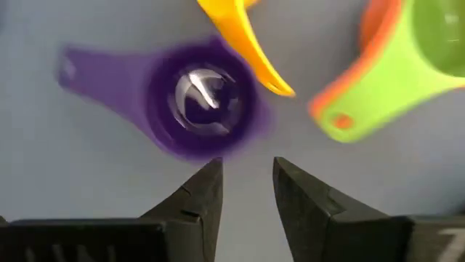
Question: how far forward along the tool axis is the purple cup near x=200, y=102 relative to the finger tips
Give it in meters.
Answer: 0.10 meters.

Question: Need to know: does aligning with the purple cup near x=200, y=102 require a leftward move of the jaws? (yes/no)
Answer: Yes.

